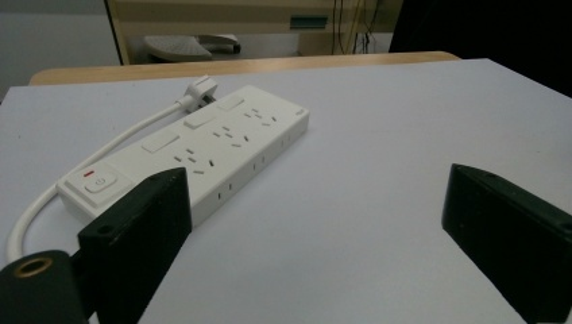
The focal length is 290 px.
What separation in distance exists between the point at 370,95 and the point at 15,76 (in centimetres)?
143.0

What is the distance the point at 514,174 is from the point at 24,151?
47.9 cm

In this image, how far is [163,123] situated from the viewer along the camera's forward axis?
1.015ft

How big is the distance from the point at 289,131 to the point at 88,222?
17.9cm

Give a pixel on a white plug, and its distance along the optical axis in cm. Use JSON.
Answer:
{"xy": [203, 88], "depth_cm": 30.9}

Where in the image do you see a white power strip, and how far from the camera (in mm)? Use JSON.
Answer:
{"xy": [203, 158], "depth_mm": 236}

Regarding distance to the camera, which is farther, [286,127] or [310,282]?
[286,127]

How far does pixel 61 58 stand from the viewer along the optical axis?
3.854ft

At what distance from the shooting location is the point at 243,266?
19.8 cm

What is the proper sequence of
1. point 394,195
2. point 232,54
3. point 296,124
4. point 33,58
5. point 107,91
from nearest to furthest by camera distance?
point 394,195 < point 296,124 < point 107,91 < point 33,58 < point 232,54

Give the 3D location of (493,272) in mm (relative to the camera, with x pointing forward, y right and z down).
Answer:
(78, 55, 29)

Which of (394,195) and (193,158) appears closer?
(193,158)

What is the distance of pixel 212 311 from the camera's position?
0.570ft

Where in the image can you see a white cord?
[101, 151]

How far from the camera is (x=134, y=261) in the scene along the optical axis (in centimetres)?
6.8

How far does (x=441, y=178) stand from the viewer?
11.59 inches

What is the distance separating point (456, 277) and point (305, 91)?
28.3 cm

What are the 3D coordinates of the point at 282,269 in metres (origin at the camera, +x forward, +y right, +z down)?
(0.200, -0.003, 0.073)

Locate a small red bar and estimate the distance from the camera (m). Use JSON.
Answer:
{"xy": [88, 173], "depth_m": 0.207}

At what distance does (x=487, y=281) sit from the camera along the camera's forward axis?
210 mm

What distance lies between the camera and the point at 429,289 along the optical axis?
20.1cm
